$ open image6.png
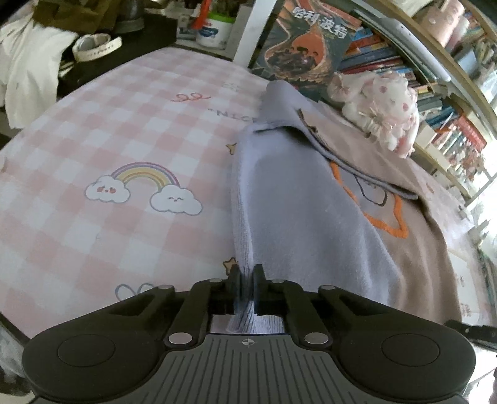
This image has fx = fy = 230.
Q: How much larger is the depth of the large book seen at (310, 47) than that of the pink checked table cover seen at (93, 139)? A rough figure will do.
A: 19 centimeters
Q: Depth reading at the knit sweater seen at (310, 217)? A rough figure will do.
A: 20 centimeters
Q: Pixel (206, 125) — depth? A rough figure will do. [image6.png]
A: 27 centimeters
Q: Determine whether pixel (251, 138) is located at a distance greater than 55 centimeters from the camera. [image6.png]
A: no
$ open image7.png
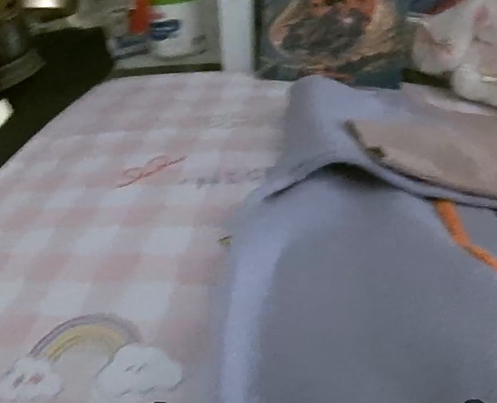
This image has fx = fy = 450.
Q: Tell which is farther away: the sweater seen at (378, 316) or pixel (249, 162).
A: pixel (249, 162)
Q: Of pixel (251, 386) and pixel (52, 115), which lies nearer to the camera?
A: pixel (251, 386)
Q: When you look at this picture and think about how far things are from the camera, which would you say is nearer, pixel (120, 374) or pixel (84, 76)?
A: pixel (120, 374)
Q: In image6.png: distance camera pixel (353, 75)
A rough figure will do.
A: 43 centimeters
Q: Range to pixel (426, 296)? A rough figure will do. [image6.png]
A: 21 centimeters
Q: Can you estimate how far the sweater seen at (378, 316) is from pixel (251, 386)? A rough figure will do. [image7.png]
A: 7 centimeters
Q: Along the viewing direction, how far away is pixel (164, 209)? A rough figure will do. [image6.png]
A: 18 centimeters
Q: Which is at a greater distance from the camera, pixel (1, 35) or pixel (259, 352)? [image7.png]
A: pixel (1, 35)
